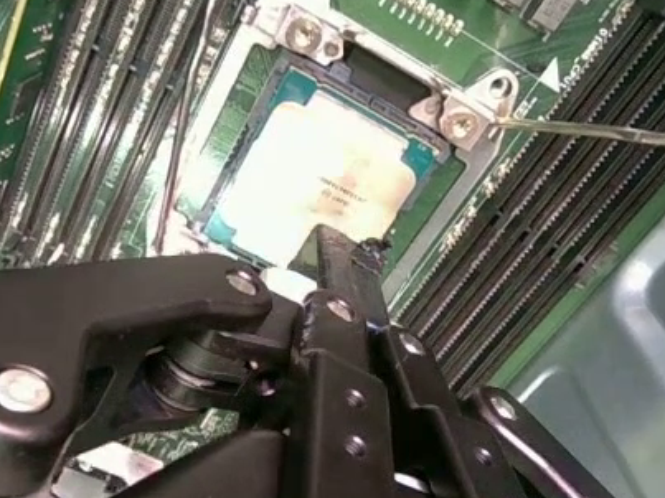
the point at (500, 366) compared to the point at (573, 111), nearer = point at (573, 111)
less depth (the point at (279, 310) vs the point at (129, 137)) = point at (279, 310)
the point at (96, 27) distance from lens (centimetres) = 16.3
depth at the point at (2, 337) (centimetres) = 7.0
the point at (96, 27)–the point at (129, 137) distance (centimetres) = 2.9
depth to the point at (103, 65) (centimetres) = 16.7
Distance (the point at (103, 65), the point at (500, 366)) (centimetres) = 14.9
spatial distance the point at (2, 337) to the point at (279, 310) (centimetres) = 5.8
